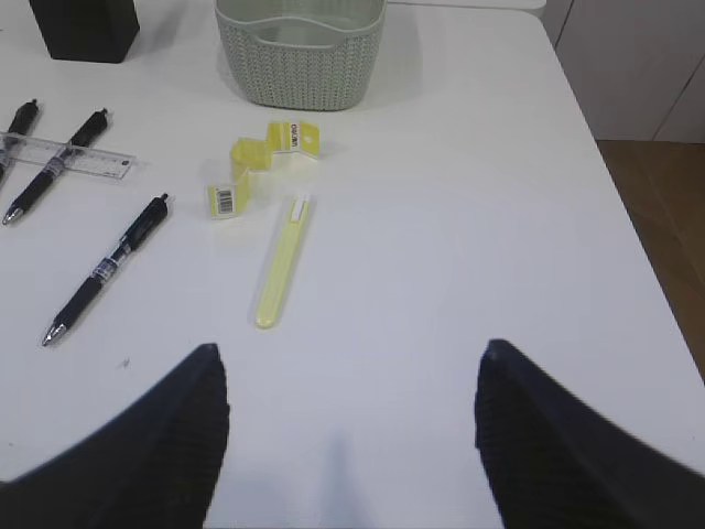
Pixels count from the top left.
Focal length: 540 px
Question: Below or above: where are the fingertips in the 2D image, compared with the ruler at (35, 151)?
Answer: below

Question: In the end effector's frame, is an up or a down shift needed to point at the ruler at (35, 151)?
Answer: down

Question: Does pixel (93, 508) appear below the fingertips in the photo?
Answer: yes

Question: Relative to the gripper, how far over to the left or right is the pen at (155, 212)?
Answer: 0.147 metres to the left

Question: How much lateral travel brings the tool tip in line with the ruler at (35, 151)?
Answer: 0.258 metres to the left

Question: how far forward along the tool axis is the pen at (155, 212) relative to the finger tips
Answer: about 0.305 metres

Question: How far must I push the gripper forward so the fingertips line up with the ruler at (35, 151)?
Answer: about 0.359 metres

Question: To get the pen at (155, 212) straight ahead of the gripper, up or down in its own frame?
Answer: down

